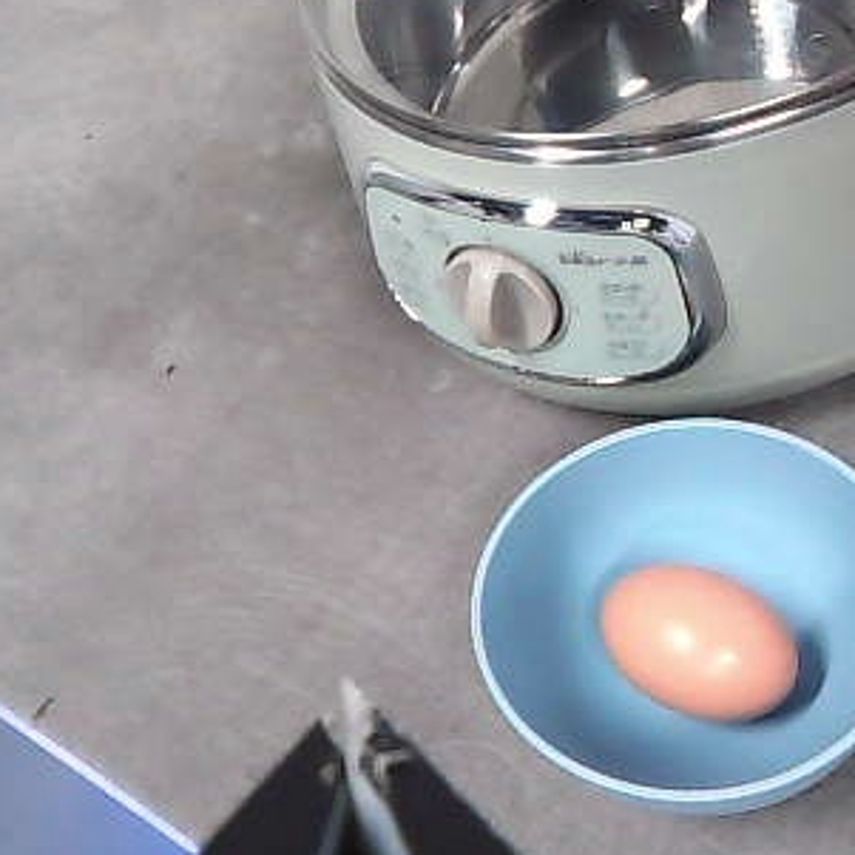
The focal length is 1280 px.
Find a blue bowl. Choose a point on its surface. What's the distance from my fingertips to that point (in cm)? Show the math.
Where the fingertips would meet: at (353, 748), depth ~ 13.4 cm
Blue bowl: at (595, 526), depth ~ 40.4 cm
Forward = object depth - fingertip depth = 40.4 - 13.4 = 27.0 cm
Right of the fingertips ~ 7.6 cm
Down from the fingertips ~ -1.8 cm
Distance = sqrt(forward**2 + right**2 + down**2) = sqrt(27.0**2 + 7.6**2 + (-1.8)**2) = 28.1 cm
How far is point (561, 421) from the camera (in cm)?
47.3
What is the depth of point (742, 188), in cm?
34.8
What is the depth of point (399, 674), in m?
0.43
